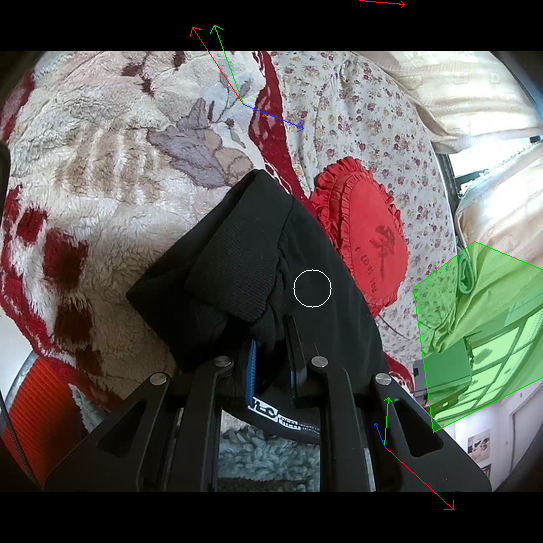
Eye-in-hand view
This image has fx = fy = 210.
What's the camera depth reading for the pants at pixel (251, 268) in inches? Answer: About 4.5 in.
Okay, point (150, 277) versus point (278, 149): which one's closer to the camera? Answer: Going with point (150, 277).
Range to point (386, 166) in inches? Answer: Around 20.6 in.
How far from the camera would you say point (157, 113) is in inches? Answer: About 4.3 in.
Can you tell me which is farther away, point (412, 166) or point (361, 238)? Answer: Probably point (412, 166).
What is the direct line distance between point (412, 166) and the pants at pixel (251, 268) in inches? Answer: approx 28.3 in
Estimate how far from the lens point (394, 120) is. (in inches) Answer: 17.4 in from the camera.
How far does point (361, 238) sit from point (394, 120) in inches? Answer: Looks like 18.4 in.
